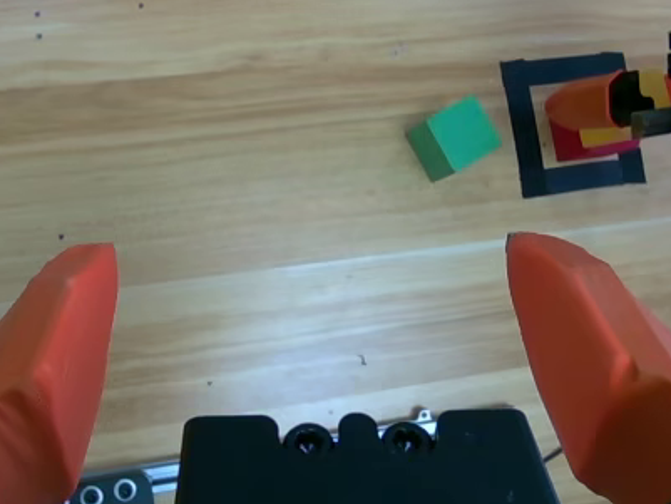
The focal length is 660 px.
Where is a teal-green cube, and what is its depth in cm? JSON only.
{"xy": [454, 138], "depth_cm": 43.1}
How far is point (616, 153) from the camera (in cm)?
48.9
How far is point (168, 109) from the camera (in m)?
0.448
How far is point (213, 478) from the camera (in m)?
0.074
